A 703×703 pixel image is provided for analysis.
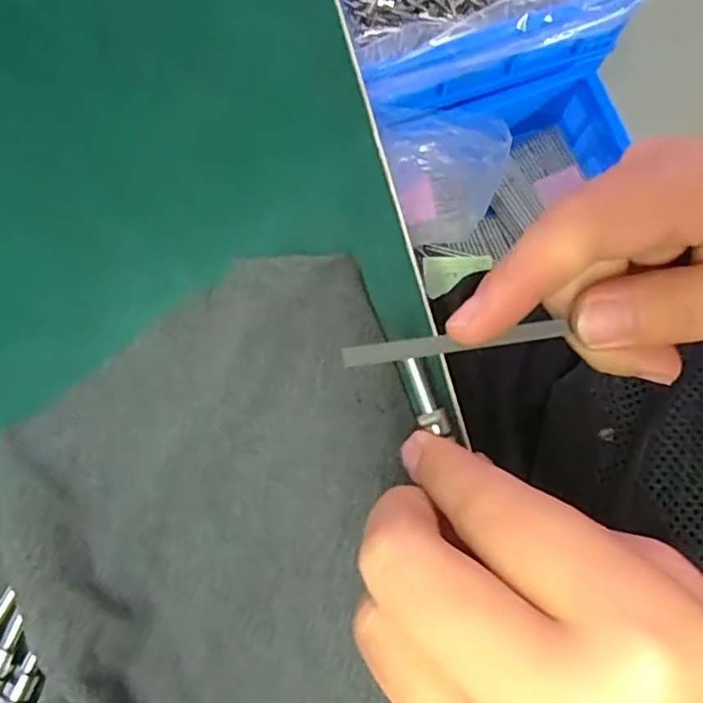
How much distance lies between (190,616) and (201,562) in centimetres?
1.5

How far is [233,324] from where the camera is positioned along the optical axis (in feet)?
0.639

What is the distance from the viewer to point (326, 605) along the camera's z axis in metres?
0.181

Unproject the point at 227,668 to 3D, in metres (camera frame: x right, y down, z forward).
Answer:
(-0.035, 0.090, 0.176)

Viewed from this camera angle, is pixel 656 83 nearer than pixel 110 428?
No

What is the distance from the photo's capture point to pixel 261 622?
18.0cm

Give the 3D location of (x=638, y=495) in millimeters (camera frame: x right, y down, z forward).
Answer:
(125, 63, 270)

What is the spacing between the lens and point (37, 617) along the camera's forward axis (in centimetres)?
16.3

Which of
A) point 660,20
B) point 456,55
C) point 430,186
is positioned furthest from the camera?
point 660,20

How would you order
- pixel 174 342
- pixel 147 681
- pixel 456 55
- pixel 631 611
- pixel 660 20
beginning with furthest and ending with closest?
pixel 660 20 → pixel 456 55 → pixel 174 342 → pixel 147 681 → pixel 631 611

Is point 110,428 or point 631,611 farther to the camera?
point 110,428

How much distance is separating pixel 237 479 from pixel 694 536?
19.5 centimetres

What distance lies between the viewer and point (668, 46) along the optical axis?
177.0 cm

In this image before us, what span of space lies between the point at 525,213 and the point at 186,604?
778 mm

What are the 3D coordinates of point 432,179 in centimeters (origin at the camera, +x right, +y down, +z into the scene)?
(10.0, -21.4, 77.0)

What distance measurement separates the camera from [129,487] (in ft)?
0.612

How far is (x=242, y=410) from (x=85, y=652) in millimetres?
76

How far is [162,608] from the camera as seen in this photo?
0.179 meters

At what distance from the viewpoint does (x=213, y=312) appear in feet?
0.644

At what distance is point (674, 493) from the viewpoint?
267 millimetres

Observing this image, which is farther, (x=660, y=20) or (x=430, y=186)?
(x=660, y=20)

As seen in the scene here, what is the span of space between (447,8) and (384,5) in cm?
8.1

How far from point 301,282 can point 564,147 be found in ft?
2.662
